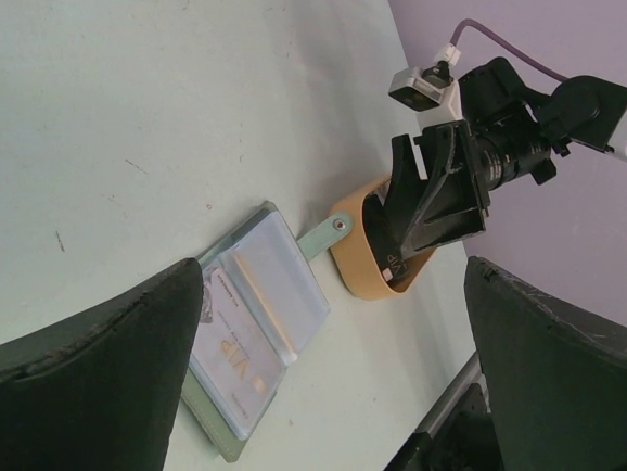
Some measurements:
The lateral offset of the pale credit card near (238,359) from the gripper fingertips is 60 mm to the left.
